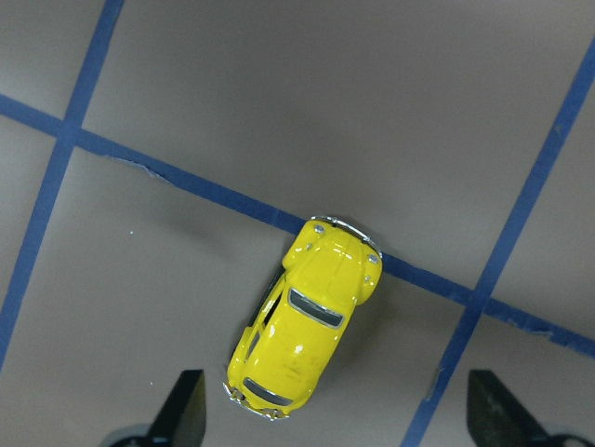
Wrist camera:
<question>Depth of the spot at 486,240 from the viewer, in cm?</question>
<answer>Approximately 22.2 centimeters.</answer>
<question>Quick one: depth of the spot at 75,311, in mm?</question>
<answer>226 millimeters from the camera.</answer>
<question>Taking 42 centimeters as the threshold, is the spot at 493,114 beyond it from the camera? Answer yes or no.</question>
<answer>No.</answer>
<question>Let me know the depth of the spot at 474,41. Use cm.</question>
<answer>Looks like 20.9 centimeters.</answer>
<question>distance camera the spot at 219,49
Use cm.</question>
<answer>About 20.9 centimeters from the camera.</answer>
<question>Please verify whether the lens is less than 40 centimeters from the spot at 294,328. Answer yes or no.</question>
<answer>Yes.</answer>
